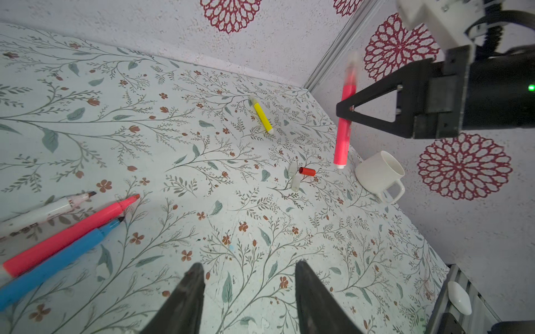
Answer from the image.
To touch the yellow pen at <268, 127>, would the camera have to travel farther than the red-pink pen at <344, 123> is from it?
yes
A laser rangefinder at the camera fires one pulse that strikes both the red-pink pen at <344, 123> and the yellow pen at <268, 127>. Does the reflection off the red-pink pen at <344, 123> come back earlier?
yes
